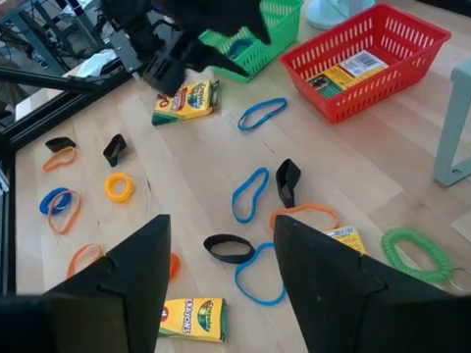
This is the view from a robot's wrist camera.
With 0.07 m more along my pointing direction, would I still be short of the green coil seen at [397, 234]?
Answer:
Yes
How much lateral travel brings the tool tip in line with the green coil? No need to be exact.
Answer:
Right 0.18 m
Where does the green coil lie vertically with respect to the gripper's line of approach, according to the wrist camera? No need to be exact.
Answer:
Down 0.10 m
